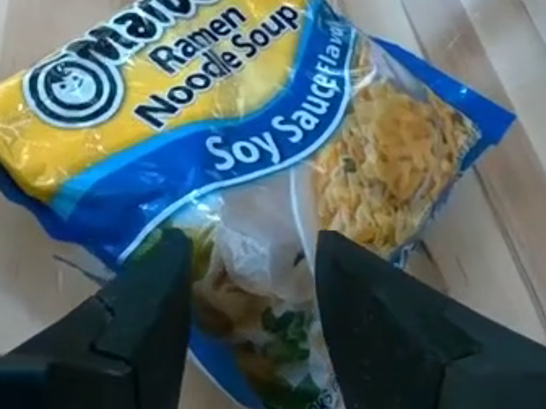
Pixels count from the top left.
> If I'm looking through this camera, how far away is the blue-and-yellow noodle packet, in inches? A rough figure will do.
The estimated depth of the blue-and-yellow noodle packet from the camera is 5 inches.
